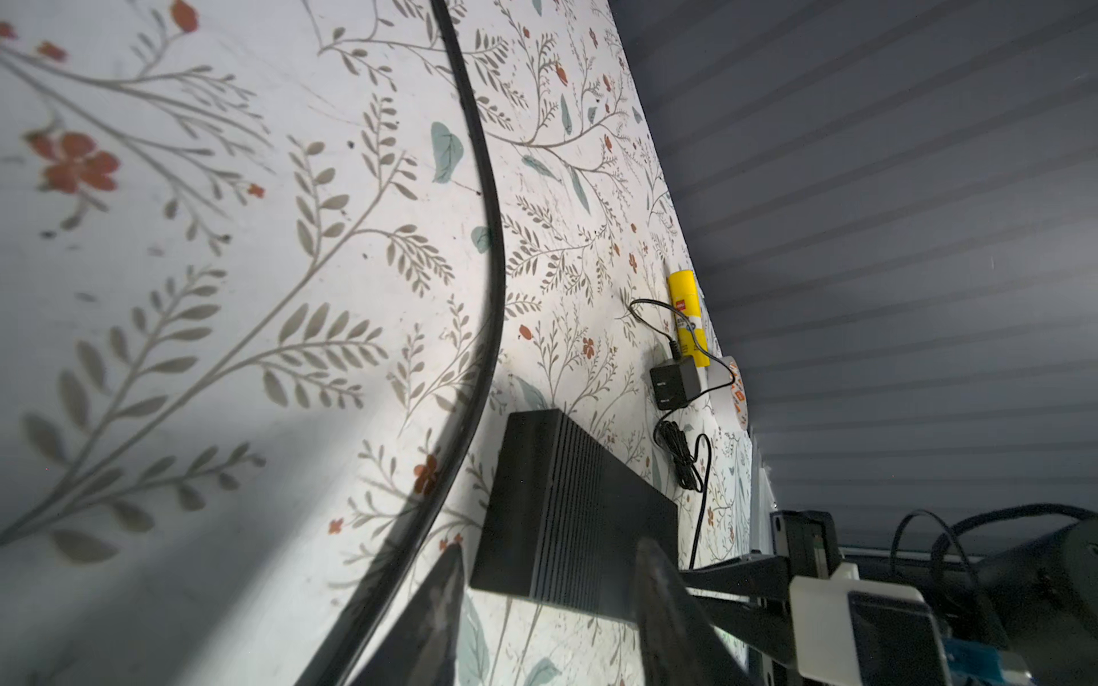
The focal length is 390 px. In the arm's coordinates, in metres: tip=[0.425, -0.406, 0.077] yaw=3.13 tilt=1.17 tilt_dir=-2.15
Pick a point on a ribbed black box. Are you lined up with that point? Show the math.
Ribbed black box: pixel (573, 510)
Where the gripper would land if lowered straight down: (414, 557)
Offset right in the image ≈ 0.060 m
Offset up in the image ≈ 0.014 m
Image right, in the arm's axes = (cos(yaw), sin(yaw)) = (cos(3.13), sin(3.13)) = (-1.000, 0.012)
Image up, in the arm's axes = (-sin(yaw), cos(yaw)) = (-0.012, -1.000)
Move = offset right × image right + offset up × image up = 0.060 × (-1.000, 0.012) + 0.014 × (-0.012, -1.000) = (-0.060, -0.013) m
Target = tip + move = (0.425, -0.406) + (-0.060, -0.013) = (0.365, -0.419) m
Length of the move = √((-0.060)² + (-0.013)²) = 0.061 m
Lined up (within 0.02 m)? 0.061 ≥ 0.02, so no
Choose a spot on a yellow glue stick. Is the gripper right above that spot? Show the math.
Yellow glue stick: pixel (680, 282)
Where the gripper would land if lowered straight down: (414, 557)
Offset right in the image ≈ 0.275 m
Offset up in the image ≈ 0.227 m
Image right, in the arm's axes = (cos(yaw), sin(yaw)) = (cos(3.13), sin(3.13)) = (-1.000, 0.012)
Image up, in the arm's axes = (-sin(yaw), cos(yaw)) = (-0.012, -1.000)
Move = offset right × image right + offset up × image up = 0.275 × (-1.000, 0.012) + 0.227 × (-0.012, -1.000) = (-0.278, -0.224) m
Target = tip + move = (0.425, -0.406) + (-0.278, -0.224) = (0.147, -0.630) m
Length of the move = √((-0.278)² + (-0.224)²) = 0.357 m
Lined up (within 0.02 m)? 0.357 ≥ 0.02, so no
